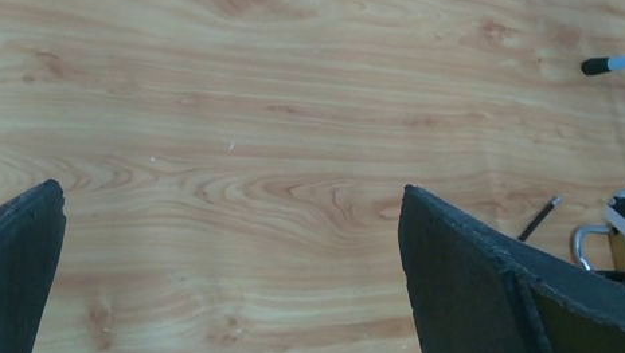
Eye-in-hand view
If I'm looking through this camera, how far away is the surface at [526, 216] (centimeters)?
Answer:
Maybe 58.7cm.
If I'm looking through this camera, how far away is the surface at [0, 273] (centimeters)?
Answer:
Maybe 10.4cm.
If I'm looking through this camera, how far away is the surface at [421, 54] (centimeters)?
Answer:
Maybe 57.4cm.
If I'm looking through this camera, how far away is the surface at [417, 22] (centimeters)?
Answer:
Maybe 58.4cm.
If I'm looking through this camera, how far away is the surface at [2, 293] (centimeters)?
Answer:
Maybe 10.5cm.
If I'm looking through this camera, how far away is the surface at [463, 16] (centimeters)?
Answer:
Maybe 62.0cm.
